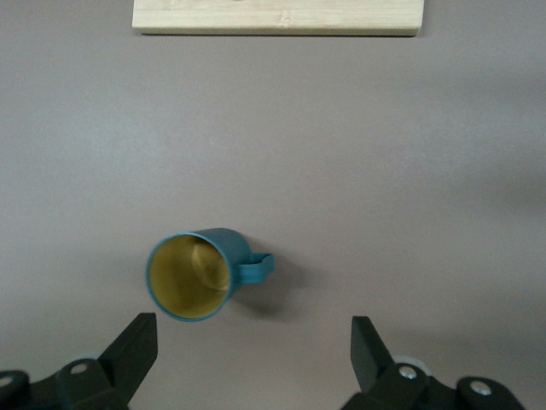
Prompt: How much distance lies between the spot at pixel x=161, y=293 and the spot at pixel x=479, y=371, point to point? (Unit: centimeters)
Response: 33.8

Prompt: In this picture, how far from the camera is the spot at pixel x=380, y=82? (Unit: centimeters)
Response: 36.2

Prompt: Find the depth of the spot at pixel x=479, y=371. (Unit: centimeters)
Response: 34.5

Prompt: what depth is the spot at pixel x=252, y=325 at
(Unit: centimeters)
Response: 38.7

